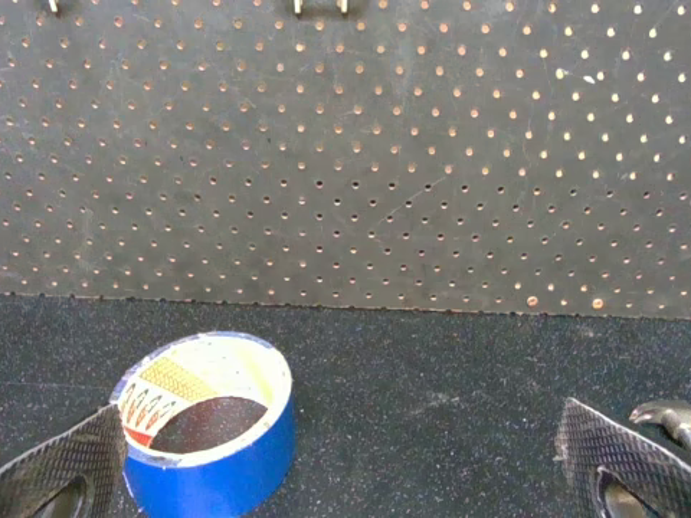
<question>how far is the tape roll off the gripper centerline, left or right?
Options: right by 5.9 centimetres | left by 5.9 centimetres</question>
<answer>left by 5.9 centimetres</answer>
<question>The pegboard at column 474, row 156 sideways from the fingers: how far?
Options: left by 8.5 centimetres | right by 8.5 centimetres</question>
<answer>right by 8.5 centimetres</answer>
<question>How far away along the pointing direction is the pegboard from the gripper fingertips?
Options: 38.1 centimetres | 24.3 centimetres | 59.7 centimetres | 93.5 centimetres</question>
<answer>24.3 centimetres</answer>
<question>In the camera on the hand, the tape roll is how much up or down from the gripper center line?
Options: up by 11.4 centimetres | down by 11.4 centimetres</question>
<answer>down by 11.4 centimetres</answer>
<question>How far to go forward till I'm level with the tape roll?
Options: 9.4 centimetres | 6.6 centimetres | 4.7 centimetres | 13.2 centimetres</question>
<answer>6.6 centimetres</answer>
